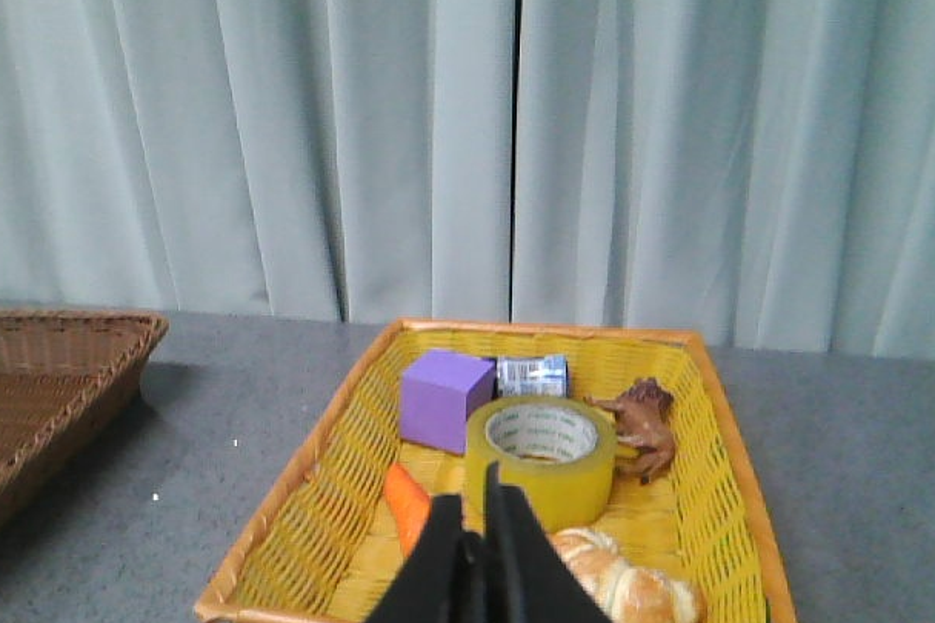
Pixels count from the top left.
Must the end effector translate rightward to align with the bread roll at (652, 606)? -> Yep.
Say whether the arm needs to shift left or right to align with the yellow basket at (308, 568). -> Left.
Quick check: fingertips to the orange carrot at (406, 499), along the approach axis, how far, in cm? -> 33.6 centimetres.
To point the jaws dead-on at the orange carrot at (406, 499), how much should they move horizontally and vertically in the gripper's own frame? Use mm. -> 45 millimetres to the left, 203 millimetres down.
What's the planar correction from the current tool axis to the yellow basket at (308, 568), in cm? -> 9.8 centimetres to the left, 21.1 centimetres down.
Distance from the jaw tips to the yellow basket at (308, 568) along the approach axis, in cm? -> 27.4 centimetres.
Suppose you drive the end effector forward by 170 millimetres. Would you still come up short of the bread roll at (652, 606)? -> Yep.
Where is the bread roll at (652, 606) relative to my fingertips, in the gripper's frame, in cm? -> 9.2 centimetres to the right, 19.6 centimetres down, 22.5 centimetres forward.
